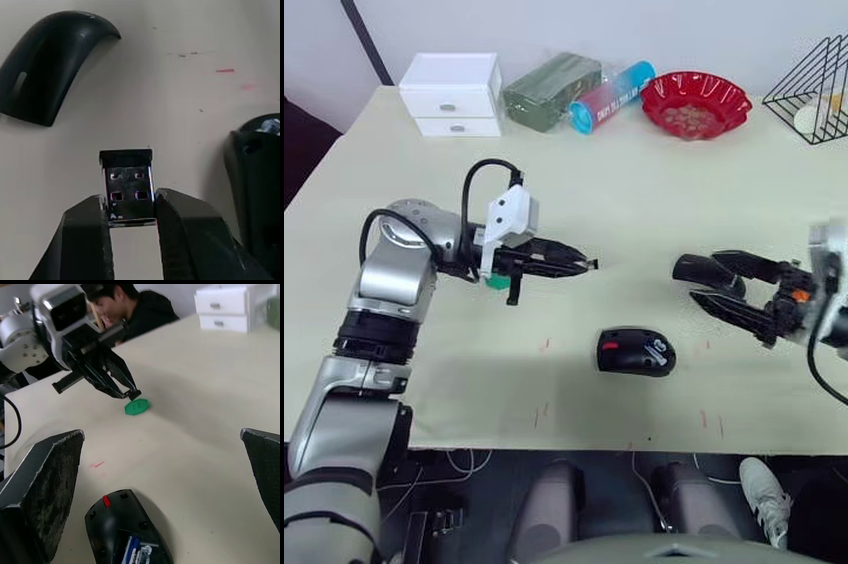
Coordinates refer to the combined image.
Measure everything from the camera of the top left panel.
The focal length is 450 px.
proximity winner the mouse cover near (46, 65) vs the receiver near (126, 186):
the receiver
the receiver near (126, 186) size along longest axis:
1.9 centimeters
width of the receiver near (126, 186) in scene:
1.1 centimeters
